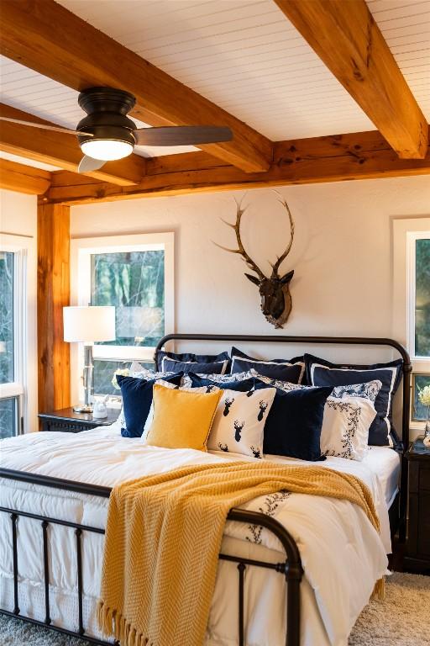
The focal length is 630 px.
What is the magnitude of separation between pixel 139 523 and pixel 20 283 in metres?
3.23

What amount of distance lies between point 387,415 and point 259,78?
2.12 metres

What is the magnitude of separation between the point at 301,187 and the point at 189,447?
207 centimetres

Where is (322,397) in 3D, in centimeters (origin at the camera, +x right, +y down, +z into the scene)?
(59, 41, 345)

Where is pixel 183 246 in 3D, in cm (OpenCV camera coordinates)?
(-24, -59, 491)

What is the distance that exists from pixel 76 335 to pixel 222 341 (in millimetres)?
1103

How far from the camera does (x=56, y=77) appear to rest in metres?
2.48

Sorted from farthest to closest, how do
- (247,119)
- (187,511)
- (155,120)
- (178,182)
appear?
(178,182) > (247,119) > (155,120) > (187,511)

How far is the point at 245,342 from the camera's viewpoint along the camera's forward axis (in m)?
4.63

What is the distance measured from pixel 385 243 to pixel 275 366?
3.57ft

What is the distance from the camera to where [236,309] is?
4.70 m

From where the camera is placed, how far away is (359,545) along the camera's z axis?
8.54 ft

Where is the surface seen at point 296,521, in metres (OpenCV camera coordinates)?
(0.30, 0.73, 2.32)

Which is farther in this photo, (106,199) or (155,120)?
(106,199)

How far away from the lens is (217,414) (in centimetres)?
354

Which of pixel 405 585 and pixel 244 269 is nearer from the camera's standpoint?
pixel 405 585

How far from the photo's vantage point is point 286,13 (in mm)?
1850

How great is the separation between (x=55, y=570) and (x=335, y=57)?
2.31 meters

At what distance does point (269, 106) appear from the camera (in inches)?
137

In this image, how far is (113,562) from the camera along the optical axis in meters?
2.44

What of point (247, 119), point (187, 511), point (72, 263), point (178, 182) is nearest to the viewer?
point (187, 511)

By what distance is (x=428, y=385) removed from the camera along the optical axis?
4.11 meters
